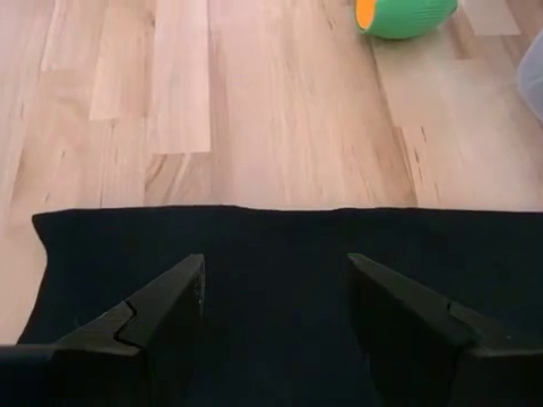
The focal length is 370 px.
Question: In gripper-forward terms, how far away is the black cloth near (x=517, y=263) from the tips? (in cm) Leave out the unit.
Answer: 10.3

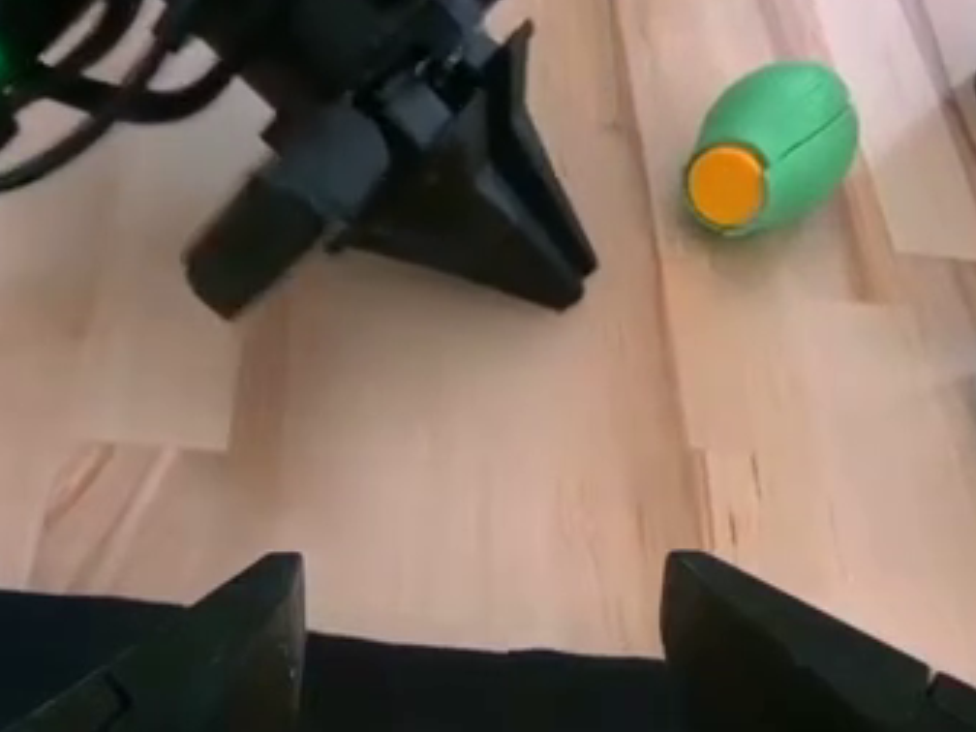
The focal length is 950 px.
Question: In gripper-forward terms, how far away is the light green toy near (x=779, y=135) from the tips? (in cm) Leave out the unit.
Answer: 23.0

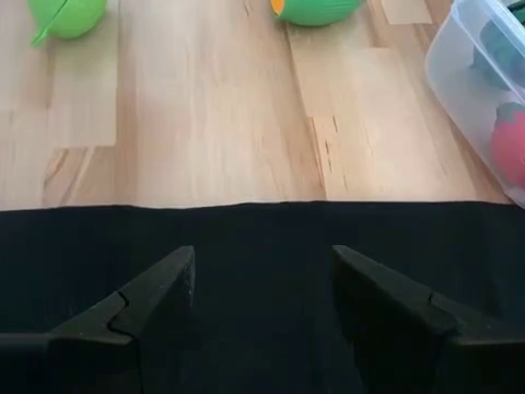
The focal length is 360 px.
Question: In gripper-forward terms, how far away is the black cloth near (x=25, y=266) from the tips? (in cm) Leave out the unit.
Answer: 7.2

